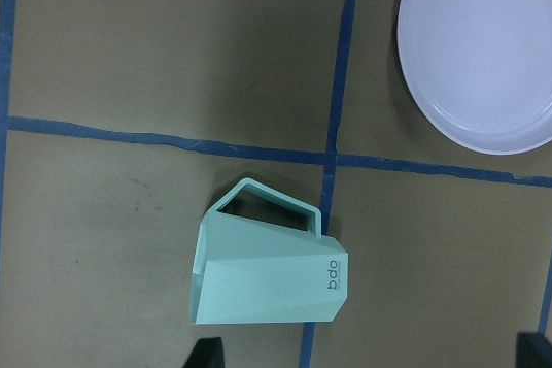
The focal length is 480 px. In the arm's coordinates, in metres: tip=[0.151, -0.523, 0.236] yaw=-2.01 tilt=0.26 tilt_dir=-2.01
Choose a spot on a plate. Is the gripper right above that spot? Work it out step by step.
Plate: pixel (505, 20)
Spot straight below the gripper: (276, 221)
Gap right in the image ~ 0.209 m
Gap up in the image ~ 0.159 m
Image right, in the arm's axes = (cos(yaw), sin(yaw)) = (cos(-2.01), sin(-2.01)) = (-0.425, -0.905)
Image up, in the arm's axes = (-sin(yaw), cos(yaw)) = (0.905, -0.425)
Move = gap right * image right + gap up * image up = 0.209 * (-0.425, -0.905) + 0.159 * (0.905, -0.425) = (0.055, -0.257) m
Target = tip + move = (0.151, -0.523) + (0.055, -0.257) = (0.206, -0.780) m
Length of the move = sqrt(0.055**2 + (-0.257)**2) = 0.263 m
Lined up (within 0.02 m)? 0.263 >= 0.02, so no
